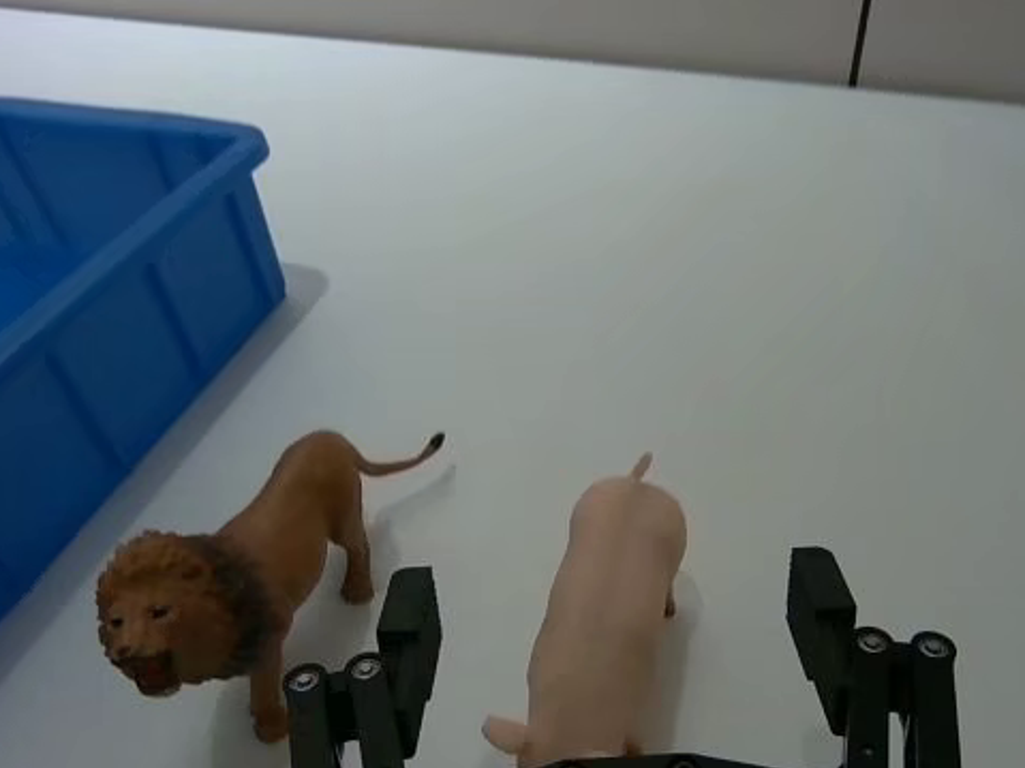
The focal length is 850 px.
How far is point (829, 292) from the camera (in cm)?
35.0
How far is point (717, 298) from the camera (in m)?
0.348
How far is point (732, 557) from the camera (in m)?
0.255
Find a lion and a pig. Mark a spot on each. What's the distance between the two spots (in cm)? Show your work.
Lion: pixel (253, 570), depth ≈ 18.8 cm
Pig: pixel (604, 625), depth ≈ 19.3 cm
Gap in the image plane ≈ 8.0 cm
Depth gap = 19.3 - 18.8 = 0.5 cm
Distance = √(gap in the image plane² + depth gap²) = √(8.0² + 0.5²) = 8.0 cm
